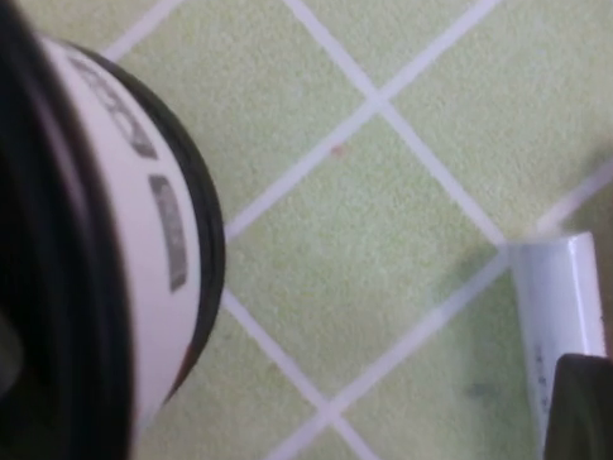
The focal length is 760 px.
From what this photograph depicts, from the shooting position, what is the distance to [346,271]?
15.0cm

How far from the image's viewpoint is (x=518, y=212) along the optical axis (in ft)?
0.49

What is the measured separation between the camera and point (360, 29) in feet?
0.48

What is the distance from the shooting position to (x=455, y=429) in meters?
0.15

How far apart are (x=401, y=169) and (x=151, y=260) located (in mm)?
70

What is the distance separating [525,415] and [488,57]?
0.232 feet

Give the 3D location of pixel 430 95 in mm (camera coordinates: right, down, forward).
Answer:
(24, -26, 148)

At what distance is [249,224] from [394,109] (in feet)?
0.12

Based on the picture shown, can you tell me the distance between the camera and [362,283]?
0.15 meters

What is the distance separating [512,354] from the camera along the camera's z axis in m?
0.15

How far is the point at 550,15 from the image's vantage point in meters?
0.15

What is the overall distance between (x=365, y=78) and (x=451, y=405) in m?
0.07

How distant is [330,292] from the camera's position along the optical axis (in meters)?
0.15

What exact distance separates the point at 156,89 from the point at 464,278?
70 millimetres

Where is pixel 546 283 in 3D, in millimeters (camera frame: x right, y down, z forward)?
(43, 10, 138)

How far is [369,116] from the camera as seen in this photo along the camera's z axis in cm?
14.9

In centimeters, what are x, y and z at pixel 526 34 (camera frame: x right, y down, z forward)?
(4.2, -3.7, 14.8)
